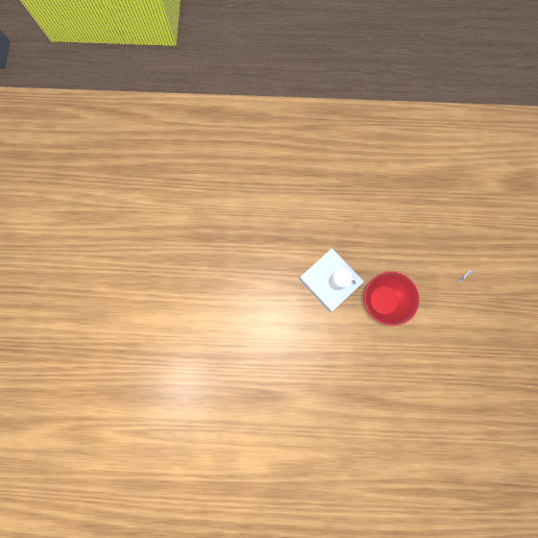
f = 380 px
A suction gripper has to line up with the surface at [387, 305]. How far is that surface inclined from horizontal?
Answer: About 0°
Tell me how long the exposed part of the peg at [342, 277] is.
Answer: About 0.048 m
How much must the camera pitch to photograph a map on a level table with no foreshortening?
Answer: About 10°
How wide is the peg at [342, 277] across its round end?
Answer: About 0.029 m
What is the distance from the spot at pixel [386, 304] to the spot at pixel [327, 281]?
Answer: About 0.110 m
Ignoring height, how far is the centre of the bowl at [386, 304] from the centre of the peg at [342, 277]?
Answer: About 0.087 m
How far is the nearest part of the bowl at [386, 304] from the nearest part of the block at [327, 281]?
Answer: About 0.007 m
